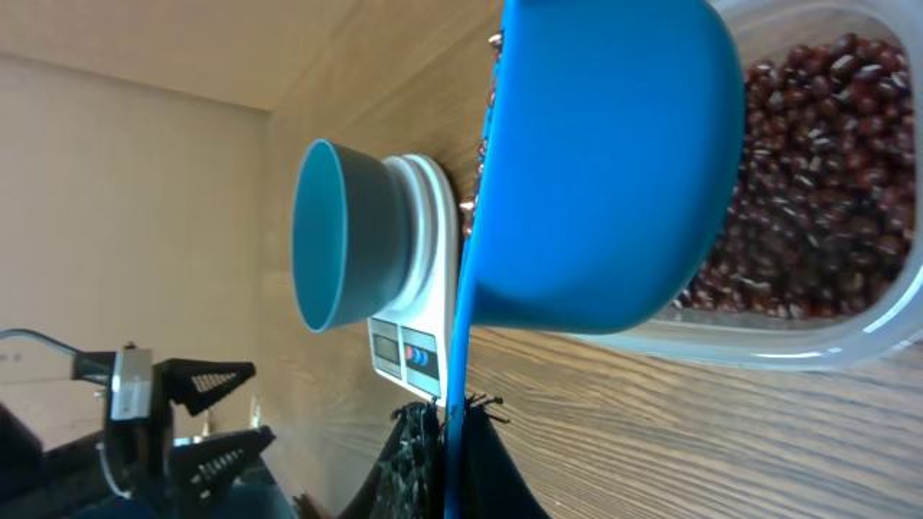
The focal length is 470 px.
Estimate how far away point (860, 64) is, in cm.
13.9
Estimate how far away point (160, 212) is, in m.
1.026
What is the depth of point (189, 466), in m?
0.366
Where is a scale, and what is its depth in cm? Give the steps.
Location: (411, 326)
Opposite edges: (405, 386), (426, 158)
Span in pixels = √((426 − 405)² + (386 − 158)²) = 229 px
Physical span ≈ 21.4 cm
Depth = focal length × physical span / span in pixels = 470 × 21.4 / 229 = 43.9 cm
